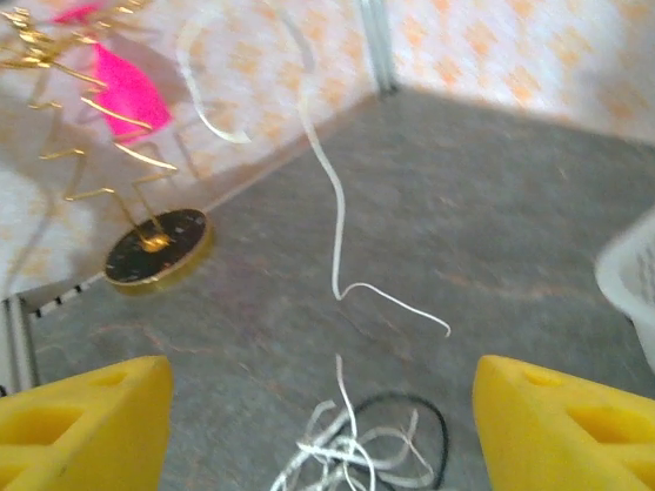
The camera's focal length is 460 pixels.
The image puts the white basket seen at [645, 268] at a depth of 12.7 inches.
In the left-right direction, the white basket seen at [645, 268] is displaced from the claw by 9.0 inches to the right.
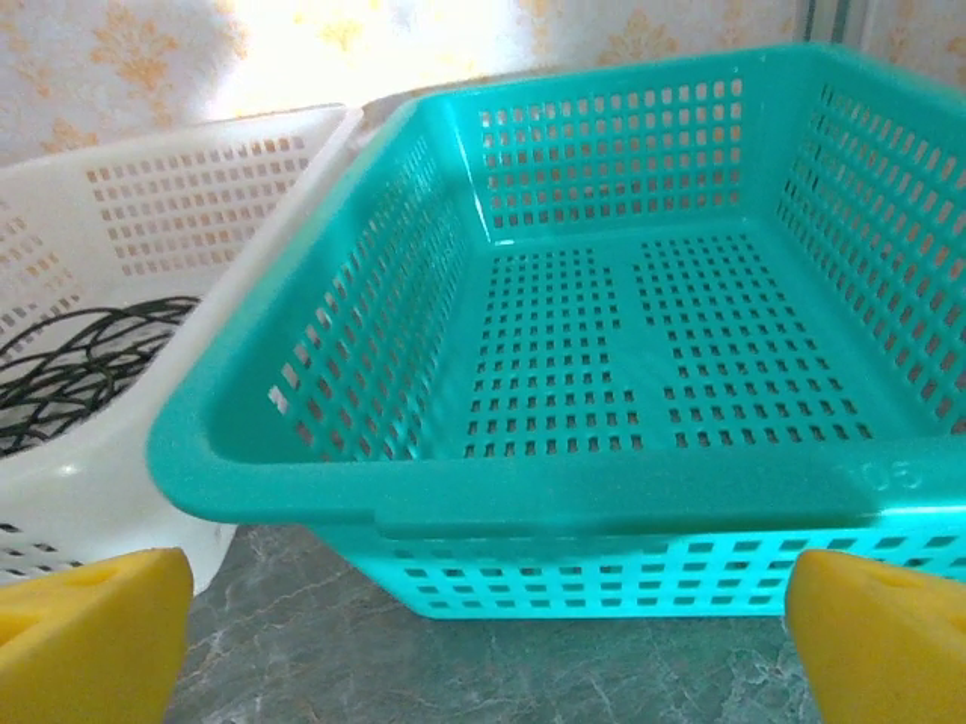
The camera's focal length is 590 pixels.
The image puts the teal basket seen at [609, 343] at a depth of 12.1 inches.
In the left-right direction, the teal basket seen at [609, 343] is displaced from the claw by 2.4 inches to the right.
